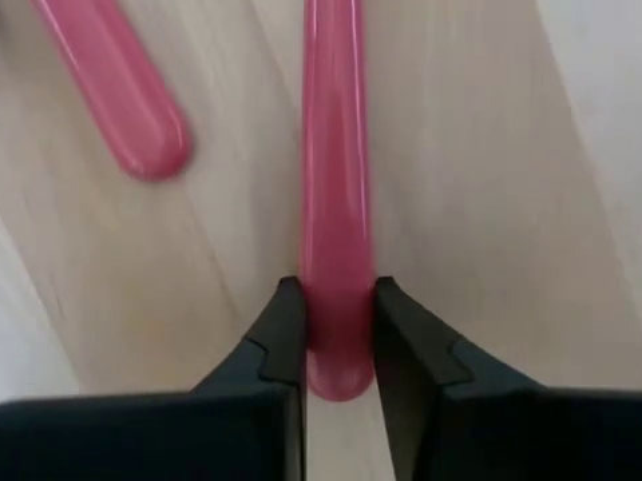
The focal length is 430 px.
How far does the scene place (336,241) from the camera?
8.0 cm

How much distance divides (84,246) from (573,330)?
0.10 m

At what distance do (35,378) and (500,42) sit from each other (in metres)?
0.12

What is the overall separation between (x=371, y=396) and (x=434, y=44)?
7.0 cm

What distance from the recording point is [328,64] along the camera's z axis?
0.242 feet

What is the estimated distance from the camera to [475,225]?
0.289 ft

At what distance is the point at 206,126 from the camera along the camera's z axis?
0.260 ft

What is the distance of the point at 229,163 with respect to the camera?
0.08 m

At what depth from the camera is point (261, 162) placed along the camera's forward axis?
80mm

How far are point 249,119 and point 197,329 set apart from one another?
4.4 cm

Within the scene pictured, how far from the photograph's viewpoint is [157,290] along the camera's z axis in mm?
87

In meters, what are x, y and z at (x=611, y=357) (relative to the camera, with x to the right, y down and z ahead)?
(0.058, 0.023, 0.090)

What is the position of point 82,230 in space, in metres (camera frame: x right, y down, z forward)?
(-0.048, -0.002, 0.085)

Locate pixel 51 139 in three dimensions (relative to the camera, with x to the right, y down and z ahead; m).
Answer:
(-0.052, -0.020, 0.081)

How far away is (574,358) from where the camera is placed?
90mm

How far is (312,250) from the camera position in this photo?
0.08 metres

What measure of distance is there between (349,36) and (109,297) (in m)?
0.07

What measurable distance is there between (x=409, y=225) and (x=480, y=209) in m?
0.01
